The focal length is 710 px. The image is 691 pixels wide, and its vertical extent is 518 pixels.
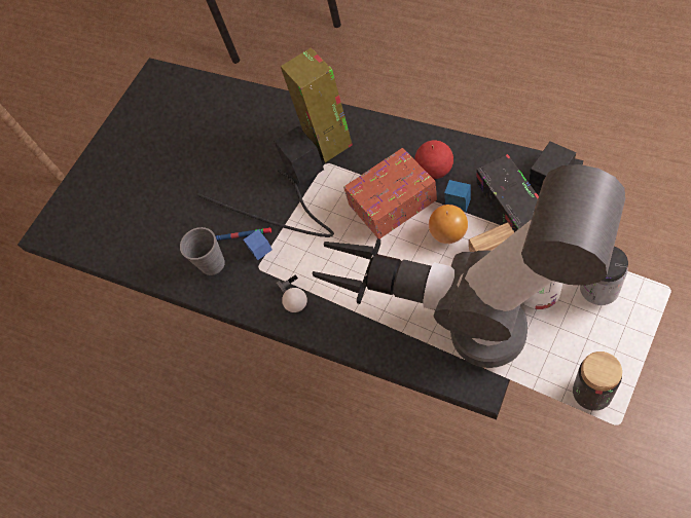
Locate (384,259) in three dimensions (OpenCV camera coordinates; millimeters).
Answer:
(61, 1, 1113)

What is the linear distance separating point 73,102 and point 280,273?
1626 millimetres

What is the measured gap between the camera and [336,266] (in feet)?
4.185

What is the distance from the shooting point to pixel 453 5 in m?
2.465

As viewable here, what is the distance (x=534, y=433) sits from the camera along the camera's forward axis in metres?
1.722

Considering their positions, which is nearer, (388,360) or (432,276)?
(432,276)

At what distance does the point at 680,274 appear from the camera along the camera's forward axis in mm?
1849

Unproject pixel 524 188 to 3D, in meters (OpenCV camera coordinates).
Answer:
(0.316, -0.124, 1.233)

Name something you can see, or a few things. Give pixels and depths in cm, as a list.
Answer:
- block (458, 194): 124.9 cm
- box (299, 154): 131.8 cm
- cube (258, 245): 128.7 cm

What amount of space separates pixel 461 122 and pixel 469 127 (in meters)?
0.034

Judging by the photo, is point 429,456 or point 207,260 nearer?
point 207,260

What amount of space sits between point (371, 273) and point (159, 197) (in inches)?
21.16

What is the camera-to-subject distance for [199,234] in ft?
4.213

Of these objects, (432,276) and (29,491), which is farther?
(29,491)

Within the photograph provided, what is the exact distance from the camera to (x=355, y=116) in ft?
4.713

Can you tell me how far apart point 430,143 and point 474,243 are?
21.4cm

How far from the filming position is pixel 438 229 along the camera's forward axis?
1.215m

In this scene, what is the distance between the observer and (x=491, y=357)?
1.108m
